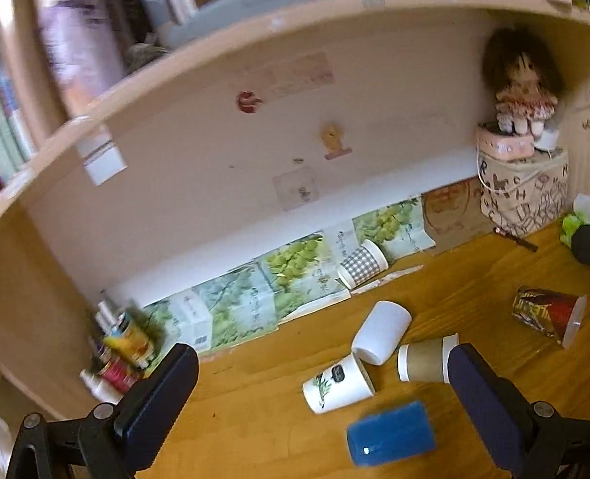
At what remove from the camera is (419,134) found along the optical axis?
0.515 metres

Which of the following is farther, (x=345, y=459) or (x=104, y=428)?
(x=345, y=459)

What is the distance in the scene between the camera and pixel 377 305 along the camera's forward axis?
1.467 feet

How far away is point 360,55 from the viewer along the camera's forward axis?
432 mm

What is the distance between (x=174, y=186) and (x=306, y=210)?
0.816ft

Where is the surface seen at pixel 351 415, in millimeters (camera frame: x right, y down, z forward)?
(76, 246, 363)

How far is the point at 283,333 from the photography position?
541 millimetres

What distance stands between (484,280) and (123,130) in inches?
27.24

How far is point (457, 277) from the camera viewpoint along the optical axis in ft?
1.616

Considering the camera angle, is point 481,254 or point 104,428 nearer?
point 104,428

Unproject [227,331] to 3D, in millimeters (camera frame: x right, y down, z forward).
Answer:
(-143, 190, 598)

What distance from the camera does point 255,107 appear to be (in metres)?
0.460

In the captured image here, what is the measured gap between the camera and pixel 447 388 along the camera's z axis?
33.7 cm

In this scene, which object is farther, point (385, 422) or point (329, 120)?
point (329, 120)

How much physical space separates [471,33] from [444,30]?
68mm

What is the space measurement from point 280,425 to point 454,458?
25.4 centimetres

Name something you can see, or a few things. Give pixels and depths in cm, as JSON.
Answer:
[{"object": "brown paper cup", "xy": [427, 361], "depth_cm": 33.3}, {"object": "blue plastic cup", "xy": [390, 434], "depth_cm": 27.2}, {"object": "red printed cup", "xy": [549, 316], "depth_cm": 29.0}, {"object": "checked cup", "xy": [362, 263], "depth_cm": 54.5}, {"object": "wooden desk", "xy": [271, 470], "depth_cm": 32.5}, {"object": "plain white cup", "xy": [382, 332], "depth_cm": 40.8}]

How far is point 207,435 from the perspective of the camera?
0.403 metres
